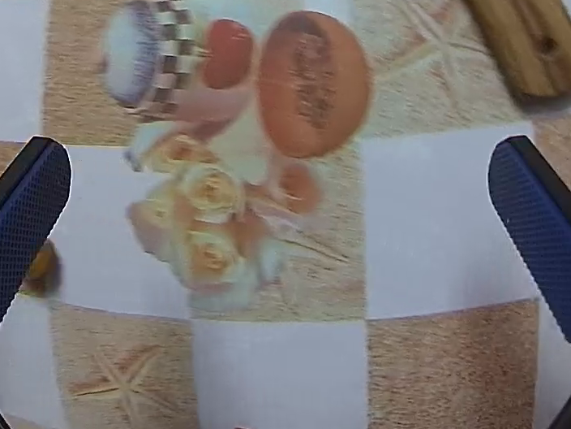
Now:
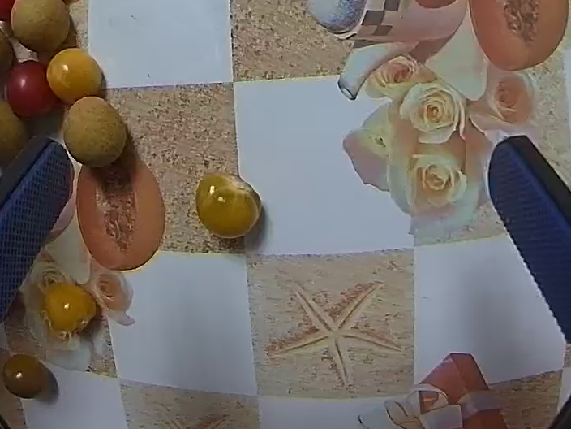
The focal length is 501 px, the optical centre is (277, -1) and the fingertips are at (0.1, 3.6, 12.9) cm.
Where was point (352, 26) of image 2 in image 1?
[141, 102]
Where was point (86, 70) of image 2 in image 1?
out of view
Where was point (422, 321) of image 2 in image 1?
[203, 391]
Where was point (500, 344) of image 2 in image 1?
[286, 427]
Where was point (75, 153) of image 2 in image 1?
out of view
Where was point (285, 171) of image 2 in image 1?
[78, 229]
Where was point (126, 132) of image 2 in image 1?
out of view
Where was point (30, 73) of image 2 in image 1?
out of view
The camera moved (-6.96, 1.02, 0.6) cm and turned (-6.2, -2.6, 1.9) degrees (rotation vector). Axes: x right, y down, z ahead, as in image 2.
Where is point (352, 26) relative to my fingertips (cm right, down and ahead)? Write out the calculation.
Same point in image 1: (141, 102)
Lens distortion: small
Corrected for the turn = (141, 102) rotated by (6.2, 2.6, -1.9) degrees = (170, 50)
Shift in x = 170 - 352 = -182 px
Pixels from centre = 170 - 277 = -107 px
Depth = (focal length * move right - pixels from centre * move ahead) / shift = (501 * (-6.96) - (-107) * 0.6) / (-182) = (-3486.96 - (-64.2)) / (-182) = -3422.76 / (-182) = 18.8 cm
Right of the camera = (x - centre x) * depth / focal length = (352 - 277) * 18.8 / 501 = 2.8 cm
Down from the camera = (y - centre y) * depth / focal length = (26 - (-1)) * 18.8 / 501 = 1.0 cm
Offset = (right, down, depth) - fingertips = (2.8, 1.0, 18.8) - (0.1, 3.6, 12.9) = (2.7, -2.6, 5.9) cm
Is that point where the fingertips would close? no
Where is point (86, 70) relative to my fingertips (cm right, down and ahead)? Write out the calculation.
Same point in image 1: out of view, so can't triangulate
Depth ~ 18.3 cm
Right of the camera ~ -7.4 cm
Down from the camera ~ 2.7 cm
Offset = (right, down, depth) - fingertips = (-7.4, 2.7, 18.3) - (0.1, 3.6, 12.9) = (-7.5, -0.9, 5.4) cm
Is that point where the fingertips would close? no
